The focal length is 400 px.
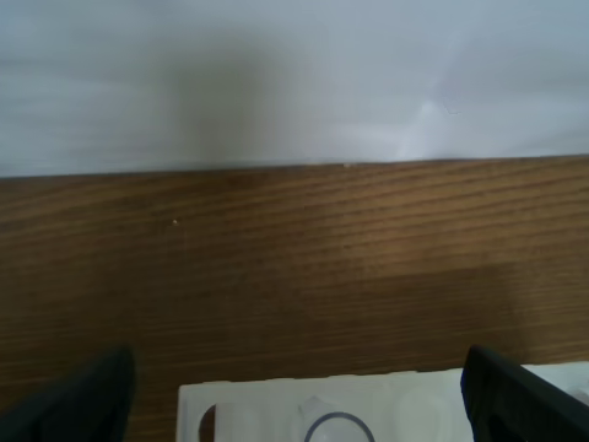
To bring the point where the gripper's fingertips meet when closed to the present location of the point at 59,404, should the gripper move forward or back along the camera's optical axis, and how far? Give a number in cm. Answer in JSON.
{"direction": "back", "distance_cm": 2.7}

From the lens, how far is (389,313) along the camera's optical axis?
23.2cm

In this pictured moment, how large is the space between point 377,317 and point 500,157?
0.494 feet

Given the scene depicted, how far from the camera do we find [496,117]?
0.801ft

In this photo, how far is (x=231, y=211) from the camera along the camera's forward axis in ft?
0.84

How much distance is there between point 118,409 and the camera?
9.0 centimetres

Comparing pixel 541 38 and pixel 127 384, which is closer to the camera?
pixel 127 384

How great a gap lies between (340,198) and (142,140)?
129 millimetres

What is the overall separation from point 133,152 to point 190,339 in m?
0.12

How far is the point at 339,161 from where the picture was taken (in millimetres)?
274

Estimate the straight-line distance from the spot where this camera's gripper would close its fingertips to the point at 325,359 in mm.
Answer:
131

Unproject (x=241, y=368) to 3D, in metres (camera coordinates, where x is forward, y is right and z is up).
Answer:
(0.217, -0.029, -0.081)

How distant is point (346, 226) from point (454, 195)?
0.258 ft

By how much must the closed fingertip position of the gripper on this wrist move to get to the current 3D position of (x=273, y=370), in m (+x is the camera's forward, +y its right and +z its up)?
(0.120, -0.012, -0.045)

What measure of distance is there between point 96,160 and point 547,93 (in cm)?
27.8

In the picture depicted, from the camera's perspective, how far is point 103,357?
87 millimetres

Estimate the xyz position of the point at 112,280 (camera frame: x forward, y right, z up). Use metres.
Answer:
(0.235, -0.108, -0.035)

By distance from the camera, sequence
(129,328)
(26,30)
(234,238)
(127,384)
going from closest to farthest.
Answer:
(127,384) < (26,30) < (129,328) < (234,238)

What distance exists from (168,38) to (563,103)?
0.746 ft

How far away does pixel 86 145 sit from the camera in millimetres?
243

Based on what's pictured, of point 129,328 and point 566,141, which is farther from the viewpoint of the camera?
point 566,141

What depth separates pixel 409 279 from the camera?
0.792 feet

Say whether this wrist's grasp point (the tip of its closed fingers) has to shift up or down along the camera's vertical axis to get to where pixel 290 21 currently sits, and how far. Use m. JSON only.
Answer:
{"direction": "up", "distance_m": 0.125}

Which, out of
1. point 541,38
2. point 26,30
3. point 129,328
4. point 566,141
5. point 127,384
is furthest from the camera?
point 566,141

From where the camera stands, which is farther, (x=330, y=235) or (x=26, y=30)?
(x=330, y=235)

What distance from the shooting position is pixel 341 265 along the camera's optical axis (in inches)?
9.57

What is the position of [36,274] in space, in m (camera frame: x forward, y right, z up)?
(0.235, -0.153, -0.032)
